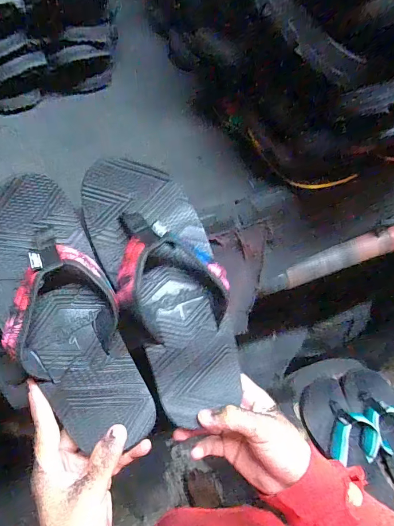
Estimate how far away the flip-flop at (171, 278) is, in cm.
33.6
